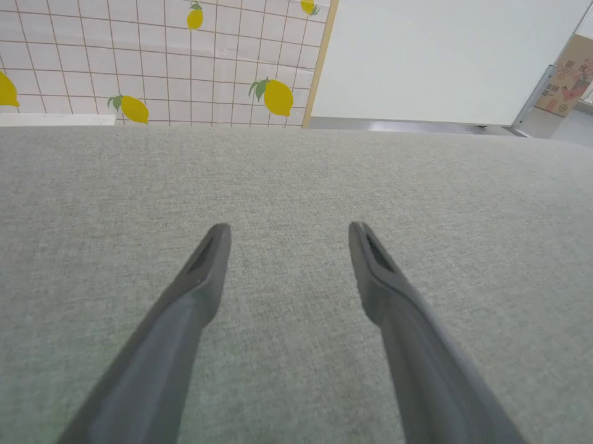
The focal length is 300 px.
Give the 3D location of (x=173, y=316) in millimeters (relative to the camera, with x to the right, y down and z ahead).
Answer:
(-29, 22, 69)

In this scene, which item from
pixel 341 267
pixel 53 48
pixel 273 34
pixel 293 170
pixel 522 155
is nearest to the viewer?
pixel 341 267

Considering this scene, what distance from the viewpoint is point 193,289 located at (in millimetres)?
76

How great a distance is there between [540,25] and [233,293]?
1548 mm

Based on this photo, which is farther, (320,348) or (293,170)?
(293,170)

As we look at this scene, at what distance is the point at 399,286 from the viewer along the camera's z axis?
0.260 feet

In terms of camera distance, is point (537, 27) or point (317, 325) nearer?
point (317, 325)

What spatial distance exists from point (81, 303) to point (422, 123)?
1.328m

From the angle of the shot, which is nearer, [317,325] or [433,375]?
[433,375]

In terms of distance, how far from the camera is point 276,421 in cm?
8.4

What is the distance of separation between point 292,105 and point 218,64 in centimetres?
20.8

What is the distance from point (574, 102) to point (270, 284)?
2.976 metres

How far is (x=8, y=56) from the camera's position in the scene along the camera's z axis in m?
0.478

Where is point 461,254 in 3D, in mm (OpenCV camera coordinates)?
(84, 17, 159)

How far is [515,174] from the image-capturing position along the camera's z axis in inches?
10.55

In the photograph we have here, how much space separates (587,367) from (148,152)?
237 mm

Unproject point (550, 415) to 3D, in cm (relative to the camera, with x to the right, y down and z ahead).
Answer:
(8.6, 6.6, 10.4)

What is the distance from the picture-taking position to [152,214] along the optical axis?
133 millimetres

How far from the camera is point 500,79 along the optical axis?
120.3 cm

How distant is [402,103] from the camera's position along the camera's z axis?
3.620 ft

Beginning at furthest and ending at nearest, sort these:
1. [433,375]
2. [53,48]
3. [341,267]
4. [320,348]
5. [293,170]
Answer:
[53,48] > [293,170] > [341,267] > [320,348] > [433,375]

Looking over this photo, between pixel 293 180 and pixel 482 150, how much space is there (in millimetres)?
225

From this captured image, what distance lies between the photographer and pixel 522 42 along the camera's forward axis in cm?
111.5
